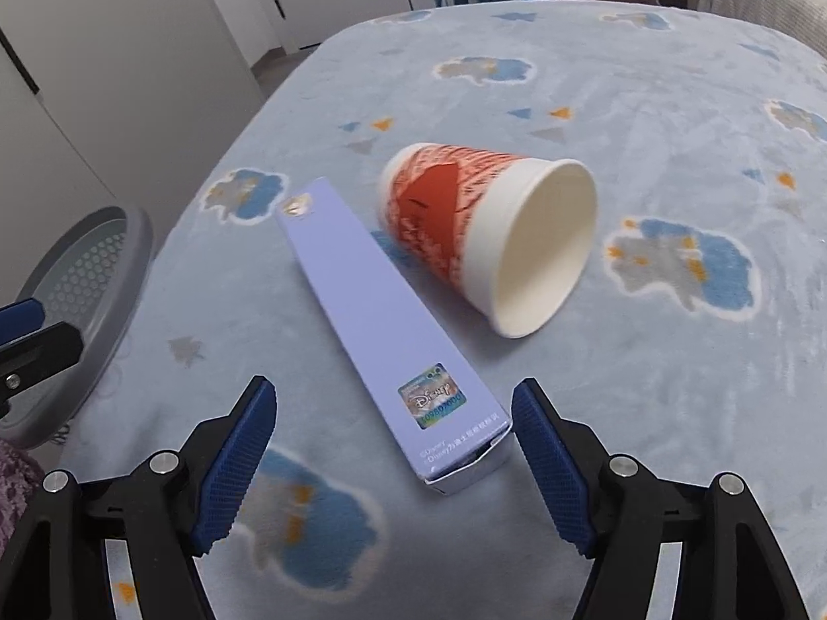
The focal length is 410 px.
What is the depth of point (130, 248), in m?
0.264
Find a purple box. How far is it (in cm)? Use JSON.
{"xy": [451, 428], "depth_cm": 11.0}
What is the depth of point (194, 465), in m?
0.075
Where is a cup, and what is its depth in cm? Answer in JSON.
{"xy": [506, 228], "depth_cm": 12.2}
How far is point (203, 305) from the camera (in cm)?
23.1
